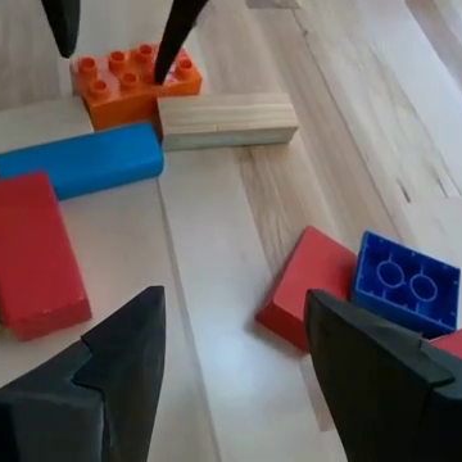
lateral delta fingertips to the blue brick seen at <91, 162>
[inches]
Left 2.4 inches.
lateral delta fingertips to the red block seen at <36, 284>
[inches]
Left 2.8 inches.
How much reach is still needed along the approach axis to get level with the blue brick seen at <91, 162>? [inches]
About 3.9 inches.
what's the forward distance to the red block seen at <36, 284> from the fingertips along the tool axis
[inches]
About 1.6 inches.
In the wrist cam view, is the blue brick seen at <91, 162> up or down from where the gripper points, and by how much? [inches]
Up 0.7 inches.
